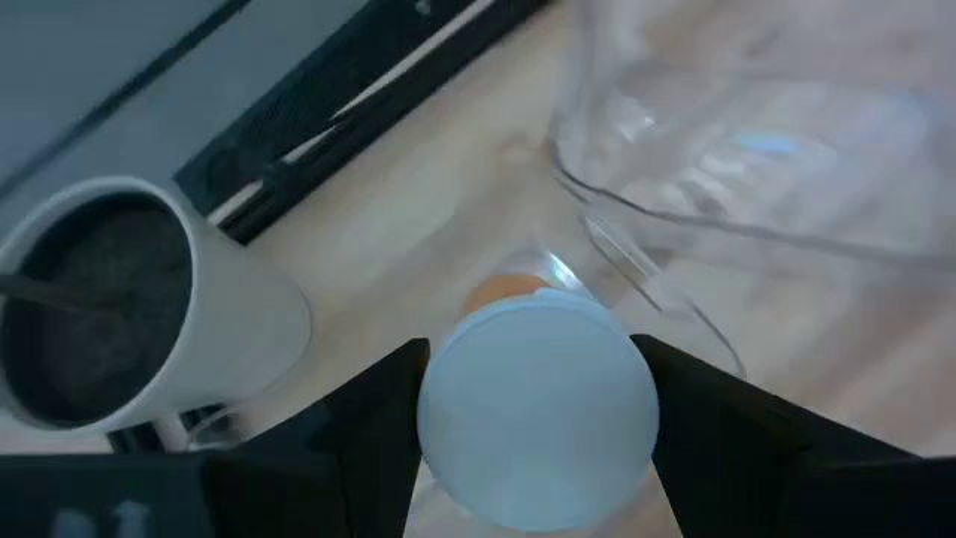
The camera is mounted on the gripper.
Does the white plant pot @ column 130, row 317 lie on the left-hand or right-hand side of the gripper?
left
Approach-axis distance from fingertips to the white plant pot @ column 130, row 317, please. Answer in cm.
12.3 cm
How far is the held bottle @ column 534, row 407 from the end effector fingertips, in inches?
1.0 in
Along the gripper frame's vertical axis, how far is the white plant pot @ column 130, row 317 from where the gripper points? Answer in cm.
down: 4.8 cm
